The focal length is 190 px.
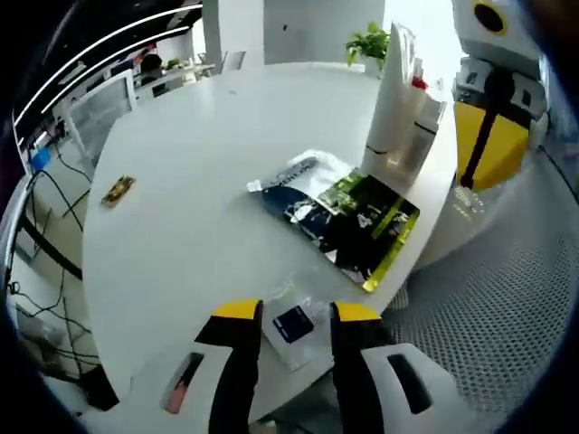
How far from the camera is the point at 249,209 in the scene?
185 mm

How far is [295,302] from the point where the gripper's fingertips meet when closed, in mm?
15

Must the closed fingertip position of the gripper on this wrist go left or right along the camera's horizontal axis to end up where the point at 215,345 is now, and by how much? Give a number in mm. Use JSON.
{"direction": "left", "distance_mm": 29}

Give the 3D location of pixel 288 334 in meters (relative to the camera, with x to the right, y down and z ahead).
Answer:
(-0.004, 0.083, 0.116)

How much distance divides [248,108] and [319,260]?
0.361 m

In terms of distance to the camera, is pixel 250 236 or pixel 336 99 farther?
pixel 336 99

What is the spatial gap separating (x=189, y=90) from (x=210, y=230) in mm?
773

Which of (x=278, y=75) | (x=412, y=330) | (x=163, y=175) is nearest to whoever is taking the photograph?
(x=412, y=330)

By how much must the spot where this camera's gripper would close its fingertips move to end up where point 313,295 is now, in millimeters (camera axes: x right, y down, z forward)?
(18, 8, 11)

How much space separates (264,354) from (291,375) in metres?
0.024

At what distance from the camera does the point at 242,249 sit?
0.159m

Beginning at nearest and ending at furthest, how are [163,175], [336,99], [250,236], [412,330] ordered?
[412,330], [250,236], [163,175], [336,99]

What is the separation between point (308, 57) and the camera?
225.8cm

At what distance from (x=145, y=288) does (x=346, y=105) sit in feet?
1.616

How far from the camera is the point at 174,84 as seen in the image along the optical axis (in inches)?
96.84

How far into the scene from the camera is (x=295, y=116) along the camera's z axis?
0.330 metres

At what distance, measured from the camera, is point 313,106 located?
0.369 meters

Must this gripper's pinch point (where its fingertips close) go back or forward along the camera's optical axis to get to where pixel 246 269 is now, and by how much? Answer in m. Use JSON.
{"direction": "forward", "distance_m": 0.023}

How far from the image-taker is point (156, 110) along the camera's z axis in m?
0.465

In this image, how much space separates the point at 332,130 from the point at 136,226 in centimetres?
31.8

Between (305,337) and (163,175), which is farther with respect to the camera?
(163,175)

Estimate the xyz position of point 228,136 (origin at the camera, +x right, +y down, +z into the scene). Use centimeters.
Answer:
(-10.6, -13.3, 28.3)

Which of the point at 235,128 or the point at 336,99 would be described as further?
the point at 336,99

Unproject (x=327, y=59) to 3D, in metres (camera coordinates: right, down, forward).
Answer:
(0.501, -2.350, 2.115)

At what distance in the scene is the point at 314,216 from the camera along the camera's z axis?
17.6cm

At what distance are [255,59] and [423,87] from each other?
3023 mm

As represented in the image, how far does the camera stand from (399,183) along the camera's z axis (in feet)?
0.696
